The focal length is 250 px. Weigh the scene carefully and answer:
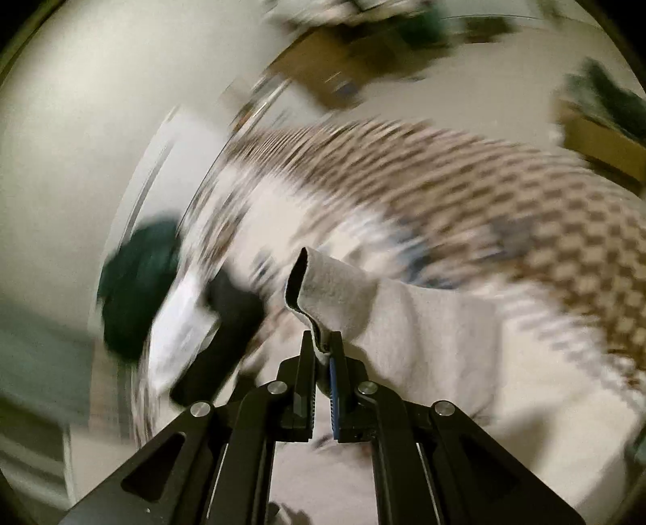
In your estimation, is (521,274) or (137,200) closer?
(521,274)

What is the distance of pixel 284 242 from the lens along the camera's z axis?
1.648ft

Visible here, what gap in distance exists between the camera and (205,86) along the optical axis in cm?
134.2

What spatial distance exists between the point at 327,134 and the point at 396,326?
573 mm

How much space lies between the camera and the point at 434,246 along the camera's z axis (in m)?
0.28

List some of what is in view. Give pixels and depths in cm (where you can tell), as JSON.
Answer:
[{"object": "cuff", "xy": [301, 279]}, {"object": "brown checked blanket", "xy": [505, 190], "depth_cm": 23.6}]

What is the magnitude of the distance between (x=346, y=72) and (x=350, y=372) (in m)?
2.09

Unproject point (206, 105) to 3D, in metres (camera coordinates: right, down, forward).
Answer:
(-0.842, -1.264, 1.419)

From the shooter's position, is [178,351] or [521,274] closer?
[521,274]

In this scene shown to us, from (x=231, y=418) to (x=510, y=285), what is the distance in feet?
0.89

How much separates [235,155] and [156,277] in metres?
0.78

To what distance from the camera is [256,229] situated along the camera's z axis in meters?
0.62

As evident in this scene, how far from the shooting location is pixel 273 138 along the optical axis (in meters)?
0.87

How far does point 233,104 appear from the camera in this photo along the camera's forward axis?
1.51 meters

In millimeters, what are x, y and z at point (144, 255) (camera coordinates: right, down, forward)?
(-997, -97, 1174)

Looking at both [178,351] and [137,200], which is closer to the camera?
[178,351]

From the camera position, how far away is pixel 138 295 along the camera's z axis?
1.11 metres

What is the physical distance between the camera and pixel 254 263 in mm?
550
